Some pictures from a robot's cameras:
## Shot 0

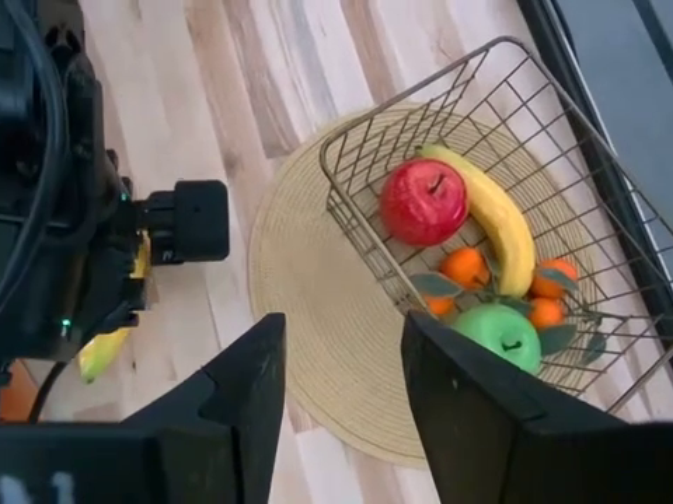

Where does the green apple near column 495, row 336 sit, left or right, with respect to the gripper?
Right
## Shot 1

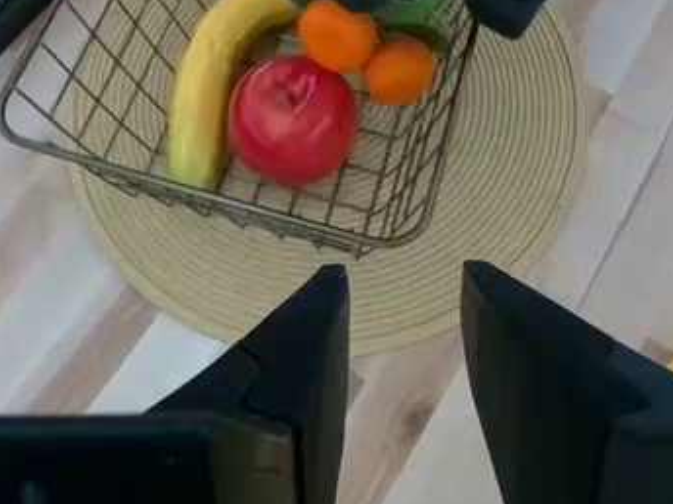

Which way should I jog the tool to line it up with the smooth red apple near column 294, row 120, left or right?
Left
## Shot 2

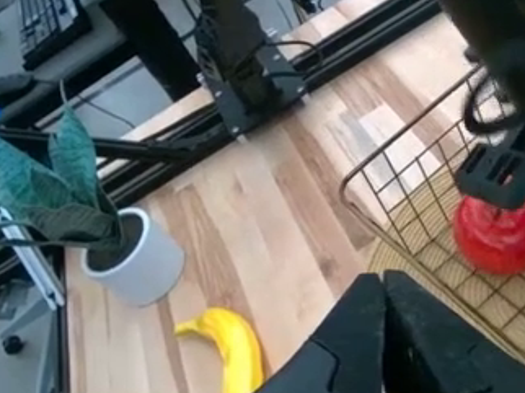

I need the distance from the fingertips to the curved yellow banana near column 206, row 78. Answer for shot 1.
333 millimetres
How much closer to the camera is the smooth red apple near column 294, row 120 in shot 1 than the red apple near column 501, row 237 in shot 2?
68 millimetres
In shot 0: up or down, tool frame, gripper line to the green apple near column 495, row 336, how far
Down 145 millimetres
